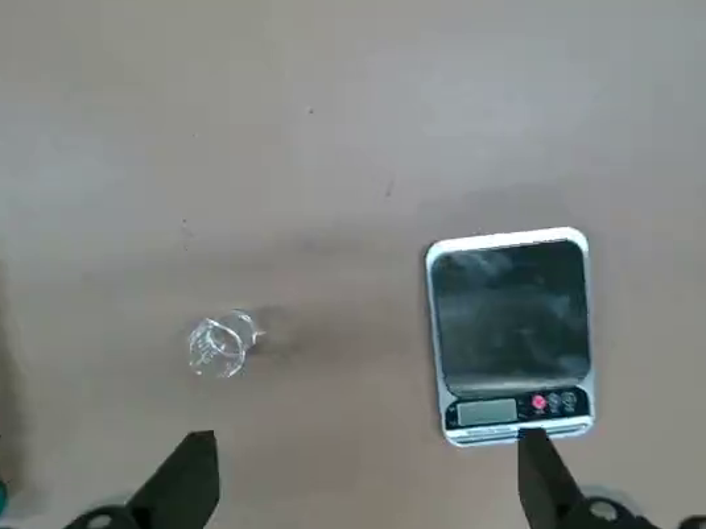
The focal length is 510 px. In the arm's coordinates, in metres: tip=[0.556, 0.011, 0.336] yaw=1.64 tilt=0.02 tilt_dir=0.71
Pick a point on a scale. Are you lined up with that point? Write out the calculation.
Scale: at (508, 293)
Where the gripper would land: (388, 265)
Gap right in the image ≈ 0.110 m
Gap up in the image ≈ -0.024 m
Image right, in the arm's axes = (cos(yaw), sin(yaw)) = (cos(1.64), sin(1.64)) = (-0.069, 0.998)
Image up, in the arm's axes = (-sin(yaw), cos(yaw)) = (-0.998, -0.069)
Move = gap right * image right + gap up * image up = 0.110 * (-0.069, 0.998) + (-0.024) * (-0.998, -0.069) = (0.016, 0.111) m
Goal = tip + move = (0.556, 0.011) + (0.016, 0.111) = (0.572, 0.122) m
Length of the move = sqrt(0.016^2 + 0.111^2) = 0.112 m
Lined up (within 0.02 m)? 0.112 >= 0.02, so no
